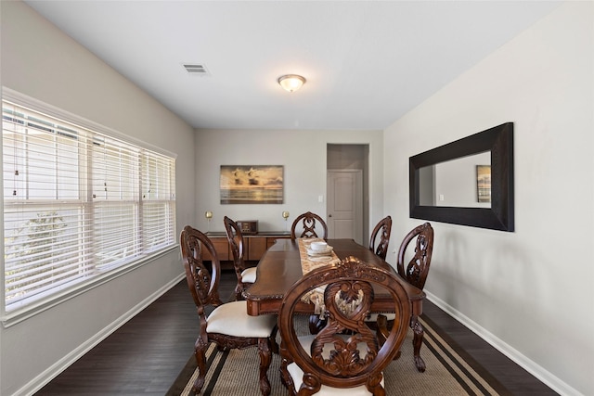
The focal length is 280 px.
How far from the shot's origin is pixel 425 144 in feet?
11.9

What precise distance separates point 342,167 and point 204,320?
4803 millimetres

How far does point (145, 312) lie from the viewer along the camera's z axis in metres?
3.09

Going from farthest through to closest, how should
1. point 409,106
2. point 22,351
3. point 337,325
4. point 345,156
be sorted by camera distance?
point 345,156, point 409,106, point 22,351, point 337,325

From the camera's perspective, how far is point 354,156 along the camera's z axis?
6.09 meters

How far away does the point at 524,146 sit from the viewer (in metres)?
2.14

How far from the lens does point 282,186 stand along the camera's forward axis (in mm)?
5090

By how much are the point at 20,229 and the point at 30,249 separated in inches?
6.2

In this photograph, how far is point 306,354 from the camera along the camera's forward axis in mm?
1172

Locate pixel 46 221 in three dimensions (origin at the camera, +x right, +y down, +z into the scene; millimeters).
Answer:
(-1815, 168, 1998)

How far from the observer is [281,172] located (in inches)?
200

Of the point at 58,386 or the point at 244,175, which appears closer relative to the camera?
the point at 58,386

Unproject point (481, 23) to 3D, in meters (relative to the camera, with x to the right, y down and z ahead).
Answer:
(1.34, -1.27, 2.00)

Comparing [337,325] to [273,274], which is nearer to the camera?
[337,325]

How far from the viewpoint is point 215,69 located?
8.86 feet

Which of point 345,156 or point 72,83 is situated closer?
point 72,83

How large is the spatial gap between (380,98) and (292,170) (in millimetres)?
2093

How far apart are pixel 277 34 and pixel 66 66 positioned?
1.66 metres

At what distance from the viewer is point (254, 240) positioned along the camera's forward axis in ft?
15.1

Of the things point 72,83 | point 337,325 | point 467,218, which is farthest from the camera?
point 467,218

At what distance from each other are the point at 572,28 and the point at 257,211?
14.3ft

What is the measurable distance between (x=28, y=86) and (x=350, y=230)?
5364 mm

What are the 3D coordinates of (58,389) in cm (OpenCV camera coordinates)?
(-162, 130, 187)
